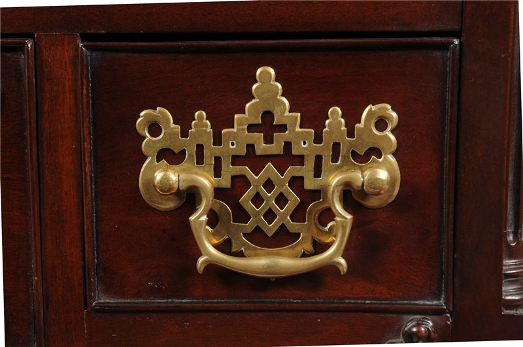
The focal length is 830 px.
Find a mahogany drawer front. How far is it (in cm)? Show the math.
Position in the image: (310, 88)
Endpoints: (87, 177), (451, 164)
Size in the image = √((451 − 87)² + (177 − 164)²) = 364 px
True size ≈ 16.3 cm
Depth = focal length × true size / size in the image = 830 × 16.3 / 364 = 37.2 cm
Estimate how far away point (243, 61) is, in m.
0.366
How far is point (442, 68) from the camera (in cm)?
36.3
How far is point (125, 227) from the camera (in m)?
0.376
